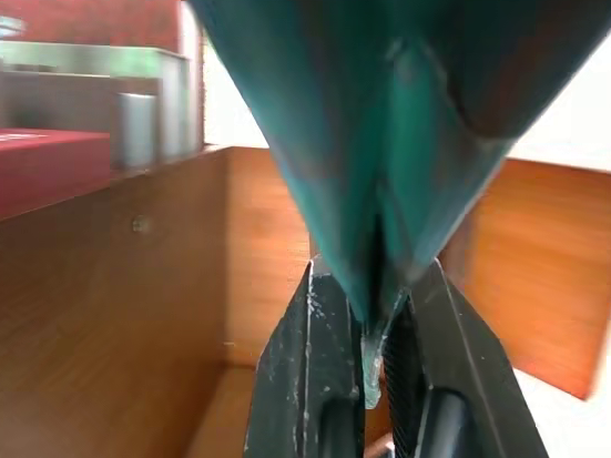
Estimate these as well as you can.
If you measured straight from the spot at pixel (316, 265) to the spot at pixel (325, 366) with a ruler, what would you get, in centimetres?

2 cm

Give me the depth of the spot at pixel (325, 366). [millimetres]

62 mm

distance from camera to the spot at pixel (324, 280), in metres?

0.07 m

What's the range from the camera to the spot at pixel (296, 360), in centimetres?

6 cm

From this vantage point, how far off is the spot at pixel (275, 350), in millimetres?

67 mm

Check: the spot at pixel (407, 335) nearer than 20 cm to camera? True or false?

true

